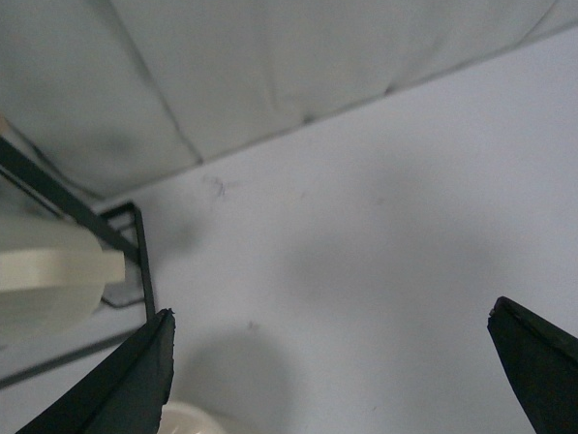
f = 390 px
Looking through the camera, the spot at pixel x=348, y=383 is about 26 centimeters away.
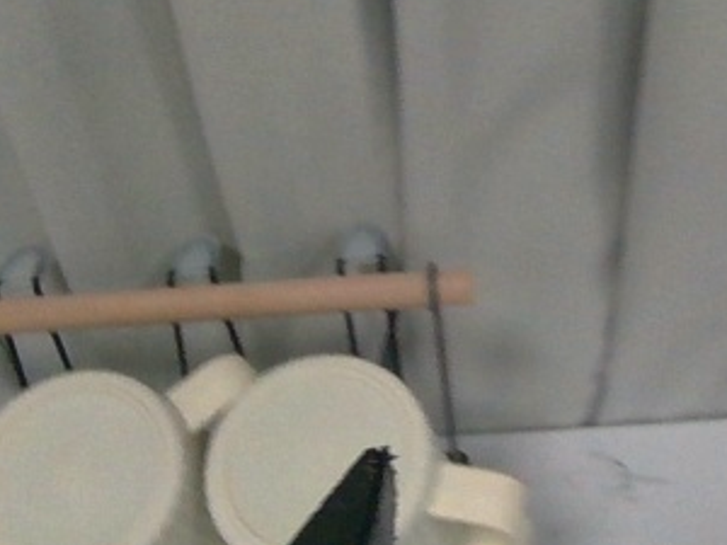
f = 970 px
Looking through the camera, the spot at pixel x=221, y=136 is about 38 centimeters away.
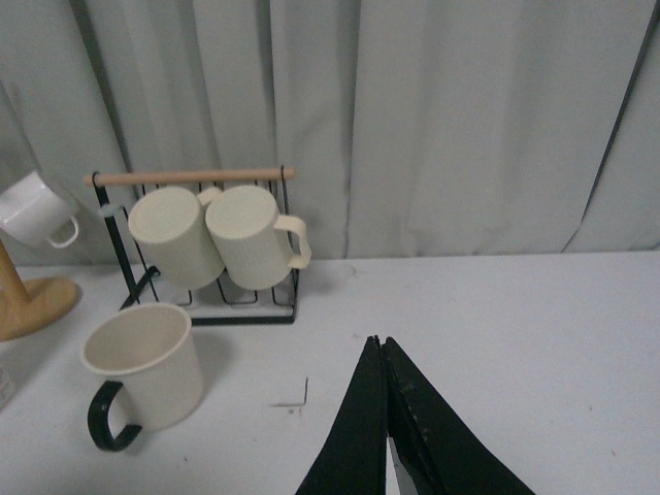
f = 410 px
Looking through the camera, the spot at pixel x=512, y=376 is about 43 centimeters away.
